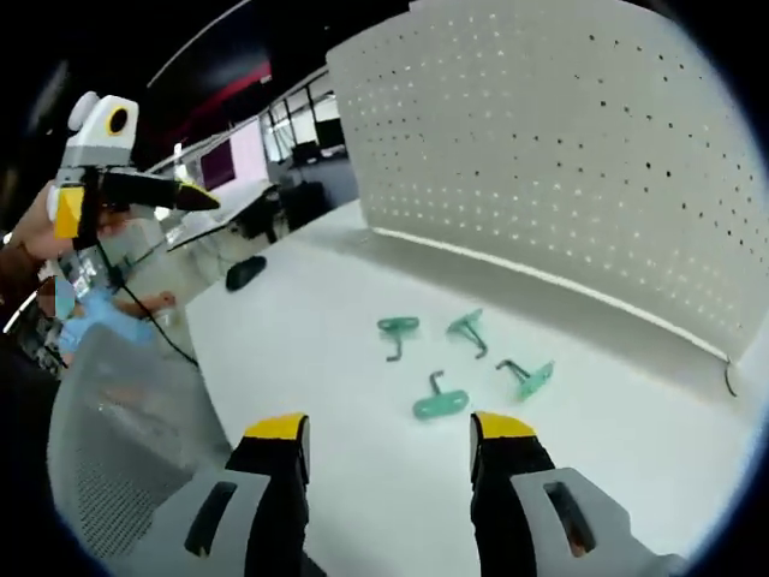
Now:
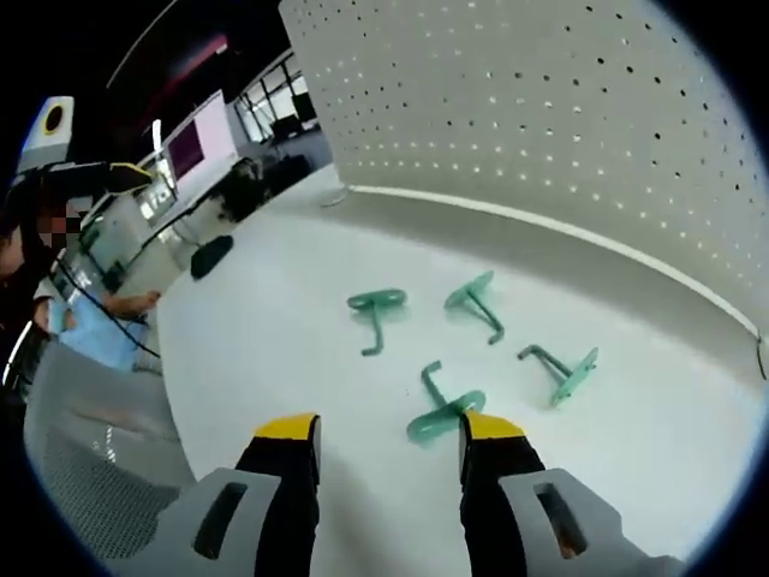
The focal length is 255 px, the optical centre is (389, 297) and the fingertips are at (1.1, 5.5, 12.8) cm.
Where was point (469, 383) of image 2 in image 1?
[458, 385]
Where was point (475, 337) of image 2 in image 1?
[466, 353]
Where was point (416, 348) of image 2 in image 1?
[424, 358]
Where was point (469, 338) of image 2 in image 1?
[462, 353]
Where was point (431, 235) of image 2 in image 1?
[441, 277]
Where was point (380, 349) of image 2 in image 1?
[399, 357]
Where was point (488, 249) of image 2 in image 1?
[489, 294]
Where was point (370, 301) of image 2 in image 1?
[394, 324]
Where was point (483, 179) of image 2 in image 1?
[486, 237]
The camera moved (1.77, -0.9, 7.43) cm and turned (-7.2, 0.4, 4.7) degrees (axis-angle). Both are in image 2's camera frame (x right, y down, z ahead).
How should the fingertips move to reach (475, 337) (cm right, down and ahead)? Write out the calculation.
Match in image 1: (466, 353)
Lens distortion: small
With the camera's turn undone = (466, 353) rotated by (7.2, -0.4, -4.7) degrees = (466, 314)
Parallax in y = 314 - 337 = -23 px
Pixels from centre = 314 - 297 = 17 px
Depth = (focal length * move down - pixels from centre * move ahead) / parallax = (255 * (-0.9) - 17 * 7.43) / (-23) = (-229.5 - 126.31) / (-23) = -355.81 / (-23) = 15.5 cm
Right of the camera: about 5.5 cm
Down from the camera: about 2.5 cm
From the fingertips = (right, down, depth) - fingertips = (5.5, 2.5, 15.5) - (1.1, 5.5, 12.8) = (4.4, -3.0, 2.7) cm
Would the fingertips close on that exact spot? no
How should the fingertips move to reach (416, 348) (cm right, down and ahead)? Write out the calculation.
Match in image 1: (424, 358)
Lens distortion: small
With the camera's turn undone = (424, 358) rotated by (7.2, -0.4, -4.7) degrees = (425, 322)
Parallax in y = 322 - 348 = -26 px
Pixels from centre = 322 - 297 = 25 px
Depth = (focal length * move down - pixels from centre * move ahead) / parallax = (255 * (-0.9) - 25 * 7.43) / (-26) = (-229.5 - 185.75) / (-26) = -415.25 / (-26) = 16.0 cm
Right of the camera = (x - centre x) * depth / focal length = (416 - 389) * 16.0 / 255 = 1.7 cm
Down from the camera = (y - centre y) * depth / focal length = (348 - 297) * 16.0 / 255 = 3.2 cm
From the fingertips = (right, down, depth) - fingertips = (1.7, 3.2, 16.0) - (1.1, 5.5, 12.8) = (0.6, -2.3, 3.2) cm
Would the fingertips close on that exact spot? no
